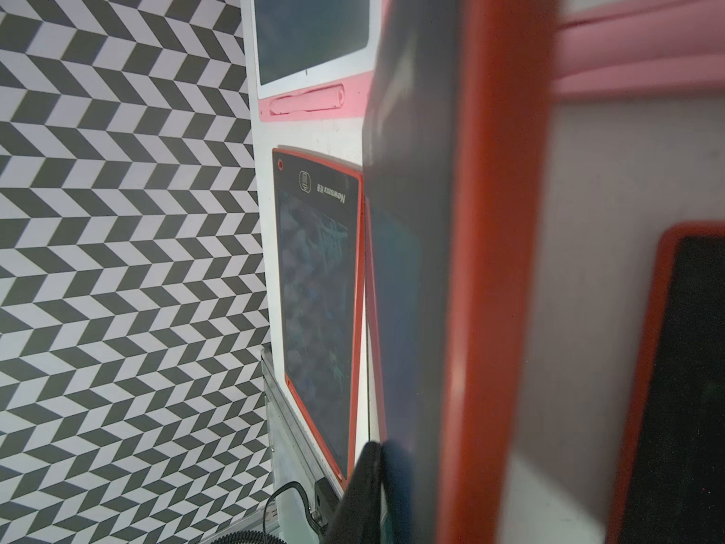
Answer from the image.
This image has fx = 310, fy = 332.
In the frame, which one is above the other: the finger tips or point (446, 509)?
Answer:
The finger tips appear above point (446, 509) in the frame.
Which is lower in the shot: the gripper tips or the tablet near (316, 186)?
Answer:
In the shot, the gripper tips appear lower than the tablet near (316, 186).
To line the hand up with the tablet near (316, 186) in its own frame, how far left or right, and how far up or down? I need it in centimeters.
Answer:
The sideways and vertical offset from the gripper's axis to the tablet near (316, 186) is 3.8 cm to the left and 4.4 cm up.
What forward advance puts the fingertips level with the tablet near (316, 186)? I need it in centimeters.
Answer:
I'd say 13.2 cm.
